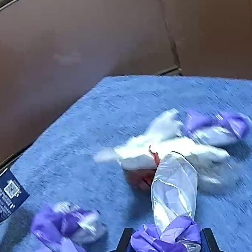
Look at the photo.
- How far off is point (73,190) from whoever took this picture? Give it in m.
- 0.230 m
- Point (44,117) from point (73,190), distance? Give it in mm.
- 280 mm
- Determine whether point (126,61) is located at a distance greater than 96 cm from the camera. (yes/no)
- no
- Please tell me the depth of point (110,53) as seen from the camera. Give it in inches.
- 18.1 in
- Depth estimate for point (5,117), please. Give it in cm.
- 42.5 cm
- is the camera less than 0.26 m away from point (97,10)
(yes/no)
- no
